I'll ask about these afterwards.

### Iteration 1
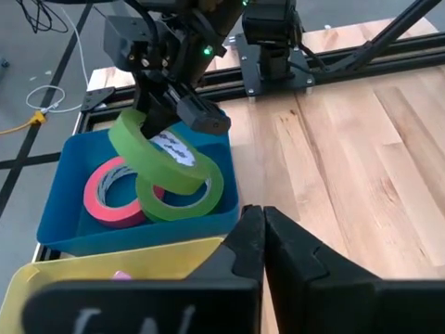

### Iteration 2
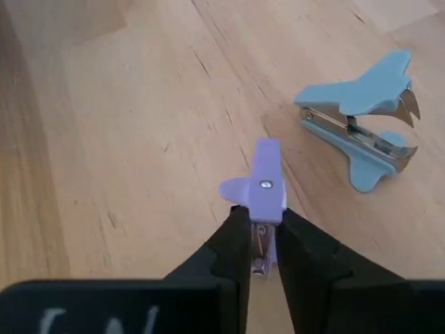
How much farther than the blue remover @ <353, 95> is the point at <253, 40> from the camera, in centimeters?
Around 7.4 cm
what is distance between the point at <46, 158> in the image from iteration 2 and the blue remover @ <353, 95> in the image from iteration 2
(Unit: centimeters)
Around 15.3 cm
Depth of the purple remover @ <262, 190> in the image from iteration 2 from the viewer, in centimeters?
Around 10.4 cm
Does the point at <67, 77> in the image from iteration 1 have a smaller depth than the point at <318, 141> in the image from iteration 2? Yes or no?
No
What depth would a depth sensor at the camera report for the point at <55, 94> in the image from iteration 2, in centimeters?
Around 18.2 cm
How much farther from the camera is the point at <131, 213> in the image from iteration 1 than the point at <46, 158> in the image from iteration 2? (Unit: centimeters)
25.3 cm
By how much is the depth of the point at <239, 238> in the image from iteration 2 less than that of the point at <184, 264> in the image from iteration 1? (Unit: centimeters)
28.8 cm
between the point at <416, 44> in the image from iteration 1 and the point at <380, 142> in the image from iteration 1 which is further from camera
The point at <416, 44> in the image from iteration 1
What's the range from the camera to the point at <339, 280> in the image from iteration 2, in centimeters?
Around 5.6 cm
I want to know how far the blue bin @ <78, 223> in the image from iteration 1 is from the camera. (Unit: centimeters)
Around 44.1 cm
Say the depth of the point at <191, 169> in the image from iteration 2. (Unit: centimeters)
Around 15.0 cm
